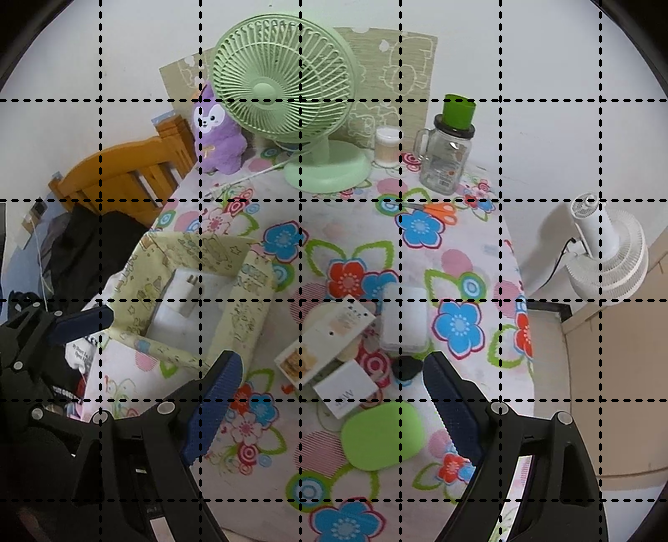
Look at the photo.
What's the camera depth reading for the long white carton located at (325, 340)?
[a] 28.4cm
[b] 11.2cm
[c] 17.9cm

[a] 28.4cm

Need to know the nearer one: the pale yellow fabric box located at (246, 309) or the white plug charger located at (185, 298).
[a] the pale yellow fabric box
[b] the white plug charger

[a] the pale yellow fabric box

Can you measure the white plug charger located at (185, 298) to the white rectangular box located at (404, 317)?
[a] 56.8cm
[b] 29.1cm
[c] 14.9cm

[b] 29.1cm

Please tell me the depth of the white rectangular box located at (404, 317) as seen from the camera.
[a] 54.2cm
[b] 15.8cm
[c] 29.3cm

[c] 29.3cm

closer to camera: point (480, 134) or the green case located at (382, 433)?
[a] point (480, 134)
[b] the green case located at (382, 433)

[b] the green case located at (382, 433)

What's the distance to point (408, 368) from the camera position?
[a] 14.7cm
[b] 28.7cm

[b] 28.7cm

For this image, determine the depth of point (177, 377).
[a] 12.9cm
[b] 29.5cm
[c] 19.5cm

[b] 29.5cm

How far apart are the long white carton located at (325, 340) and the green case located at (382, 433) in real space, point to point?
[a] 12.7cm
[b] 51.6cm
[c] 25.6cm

[a] 12.7cm

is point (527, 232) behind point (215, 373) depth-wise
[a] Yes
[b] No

[a] Yes

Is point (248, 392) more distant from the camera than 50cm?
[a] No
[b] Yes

[a] No

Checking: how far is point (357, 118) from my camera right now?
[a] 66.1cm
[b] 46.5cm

[b] 46.5cm

